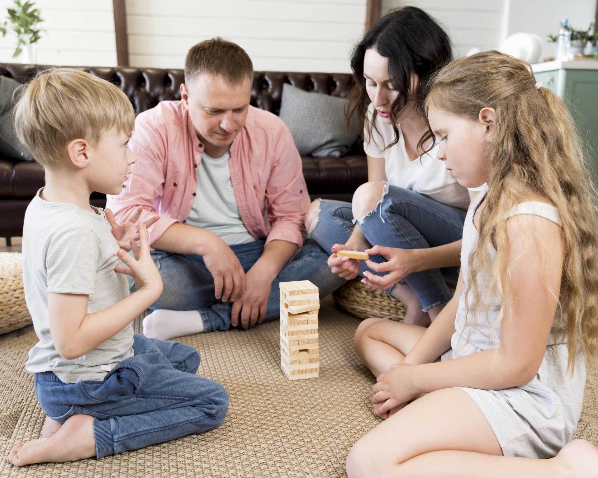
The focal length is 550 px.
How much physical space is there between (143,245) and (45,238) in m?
0.16

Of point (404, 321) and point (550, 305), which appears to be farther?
point (404, 321)

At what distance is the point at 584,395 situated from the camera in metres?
1.28

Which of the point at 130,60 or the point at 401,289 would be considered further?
the point at 130,60

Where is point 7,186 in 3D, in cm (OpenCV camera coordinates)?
(-121, -22, 230)

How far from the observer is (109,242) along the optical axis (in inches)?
39.4

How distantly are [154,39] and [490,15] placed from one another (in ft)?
8.66

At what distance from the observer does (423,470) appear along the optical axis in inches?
33.3

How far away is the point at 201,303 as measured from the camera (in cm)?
166

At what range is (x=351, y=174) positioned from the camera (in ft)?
8.53

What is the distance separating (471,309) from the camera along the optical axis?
3.24ft

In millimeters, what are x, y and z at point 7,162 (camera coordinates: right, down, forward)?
(-1241, -327, 2357)

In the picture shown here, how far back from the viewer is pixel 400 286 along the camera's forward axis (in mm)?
1562

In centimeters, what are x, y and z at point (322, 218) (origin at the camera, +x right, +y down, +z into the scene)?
(7, -6, 173)

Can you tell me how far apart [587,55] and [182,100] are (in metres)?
2.20

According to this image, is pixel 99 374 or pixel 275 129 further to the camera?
pixel 275 129

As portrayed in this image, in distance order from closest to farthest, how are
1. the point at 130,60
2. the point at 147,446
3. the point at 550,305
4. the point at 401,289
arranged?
1. the point at 550,305
2. the point at 147,446
3. the point at 401,289
4. the point at 130,60

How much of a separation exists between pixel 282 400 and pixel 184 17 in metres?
3.36

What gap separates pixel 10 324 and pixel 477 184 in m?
1.33

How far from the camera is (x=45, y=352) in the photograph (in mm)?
1011

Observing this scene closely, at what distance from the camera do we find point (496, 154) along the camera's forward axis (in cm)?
92

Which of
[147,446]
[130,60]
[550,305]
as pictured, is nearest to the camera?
[550,305]

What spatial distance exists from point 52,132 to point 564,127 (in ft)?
2.83
